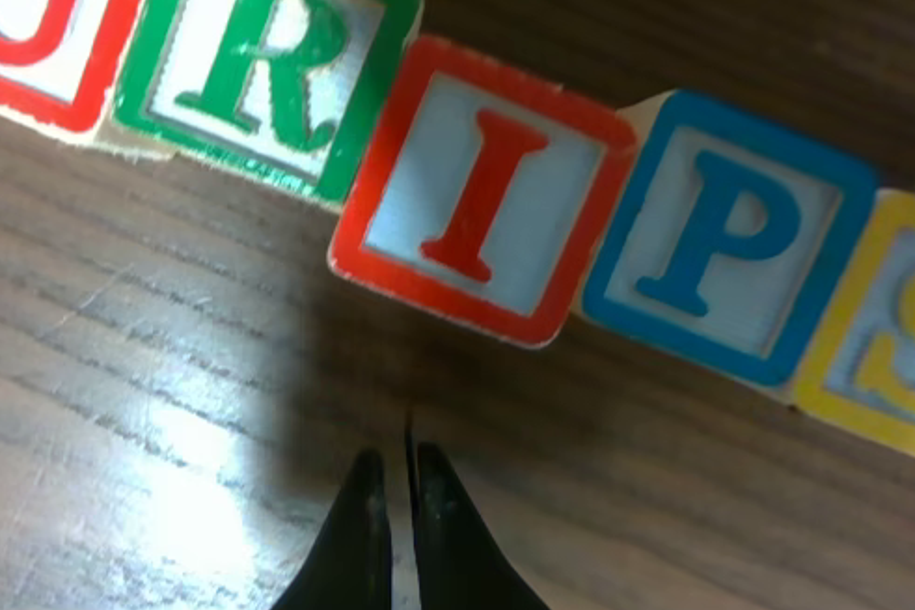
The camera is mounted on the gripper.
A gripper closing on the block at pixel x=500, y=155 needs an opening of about 30 mm.
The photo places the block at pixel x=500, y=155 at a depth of 72 mm.
